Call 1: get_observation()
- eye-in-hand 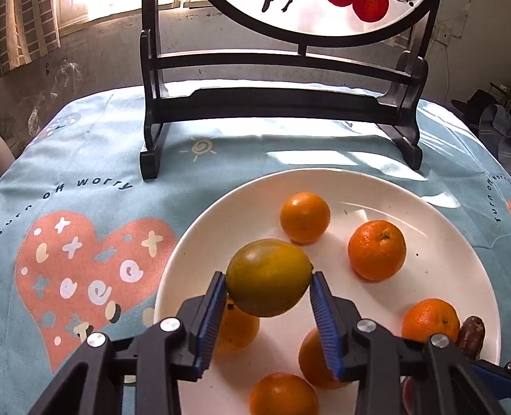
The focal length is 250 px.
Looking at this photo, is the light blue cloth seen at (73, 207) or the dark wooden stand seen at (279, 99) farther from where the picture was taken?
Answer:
The dark wooden stand.
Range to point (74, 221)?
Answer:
Roughly 19.0 cm.
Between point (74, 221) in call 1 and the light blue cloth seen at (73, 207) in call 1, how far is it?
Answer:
Roughly 2.3 cm.
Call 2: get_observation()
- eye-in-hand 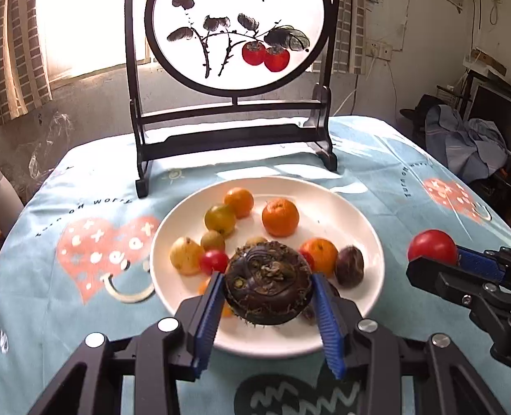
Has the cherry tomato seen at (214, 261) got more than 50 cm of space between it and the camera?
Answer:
No.
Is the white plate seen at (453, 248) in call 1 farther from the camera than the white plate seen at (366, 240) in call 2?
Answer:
No.
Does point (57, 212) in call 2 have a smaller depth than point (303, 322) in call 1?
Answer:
No.
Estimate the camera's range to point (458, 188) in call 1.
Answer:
Roughly 26.7 cm.
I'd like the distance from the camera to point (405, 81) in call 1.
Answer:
Roughly 27.6 cm.
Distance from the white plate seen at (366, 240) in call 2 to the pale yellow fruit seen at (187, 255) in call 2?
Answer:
Roughly 20.4 cm.
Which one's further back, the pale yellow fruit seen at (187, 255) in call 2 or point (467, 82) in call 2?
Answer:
Point (467, 82) in call 2.
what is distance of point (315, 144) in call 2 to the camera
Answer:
Roughly 50.0 cm.
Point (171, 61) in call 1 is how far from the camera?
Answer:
Roughly 23.3 cm.
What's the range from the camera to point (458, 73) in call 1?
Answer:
Roughly 79.7 cm.
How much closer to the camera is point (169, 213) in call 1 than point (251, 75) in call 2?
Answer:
17.3 cm.
